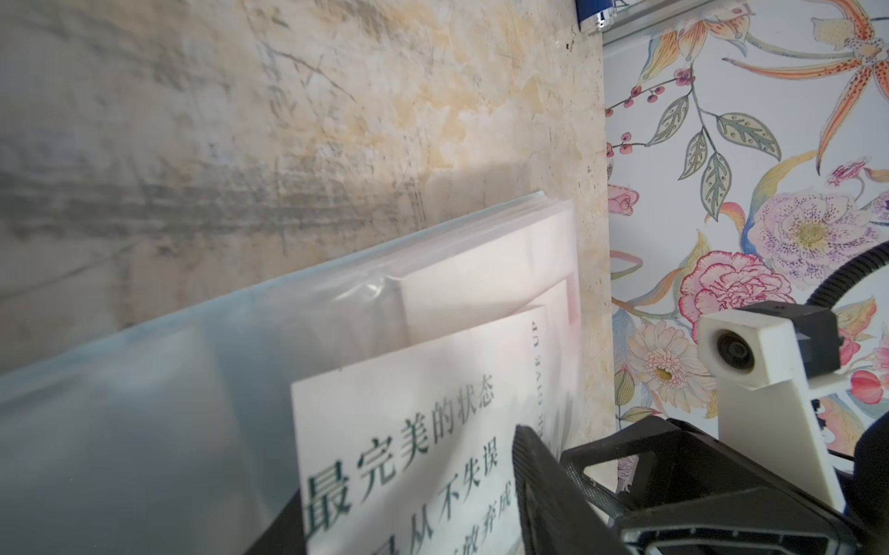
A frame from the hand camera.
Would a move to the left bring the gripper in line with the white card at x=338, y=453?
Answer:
yes
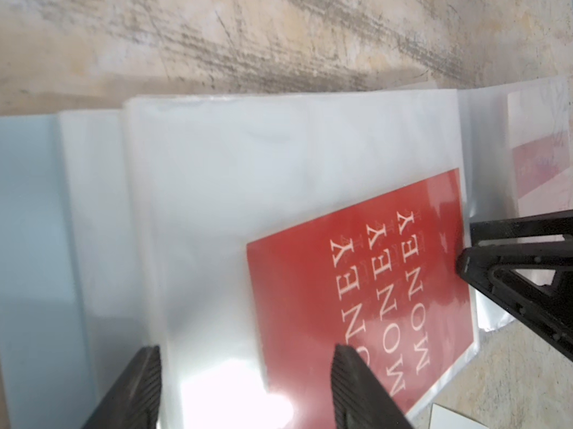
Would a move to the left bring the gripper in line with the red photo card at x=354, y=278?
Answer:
no
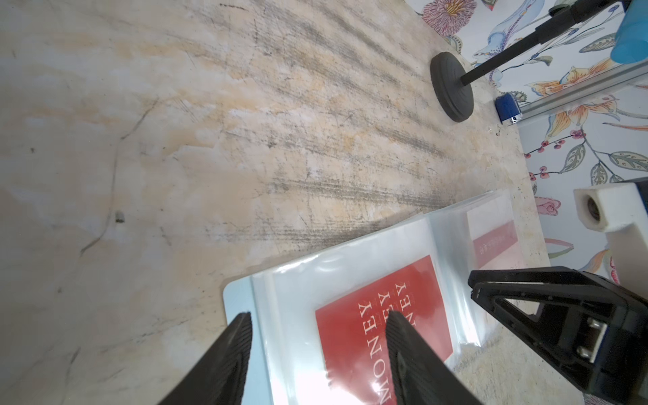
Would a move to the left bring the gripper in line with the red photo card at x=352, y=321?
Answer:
no
